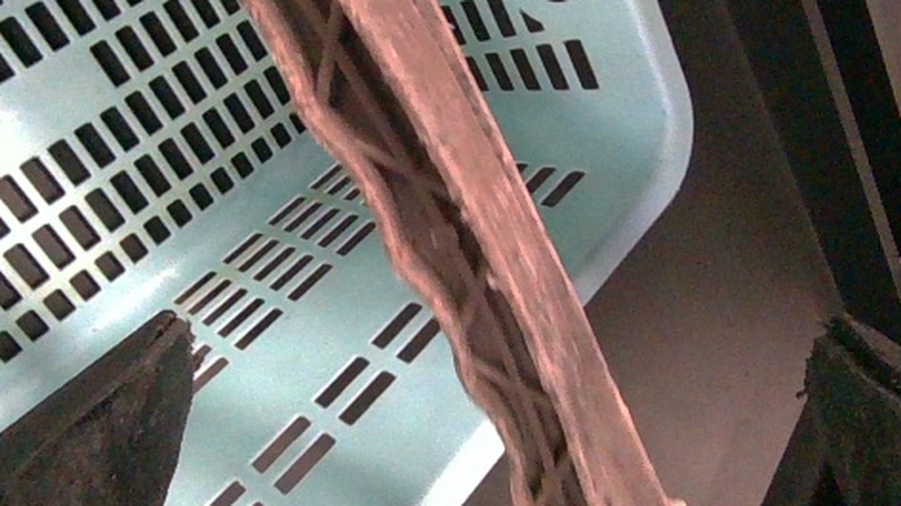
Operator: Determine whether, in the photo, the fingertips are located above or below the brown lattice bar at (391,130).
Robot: In the photo, the fingertips are below the brown lattice bar at (391,130).
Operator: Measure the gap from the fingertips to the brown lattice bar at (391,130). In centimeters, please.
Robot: Distance from the claw tips to the brown lattice bar at (391,130) is estimated at 3.5 cm.
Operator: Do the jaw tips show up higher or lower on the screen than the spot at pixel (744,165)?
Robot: In the shot, the jaw tips appear lower than the spot at pixel (744,165).
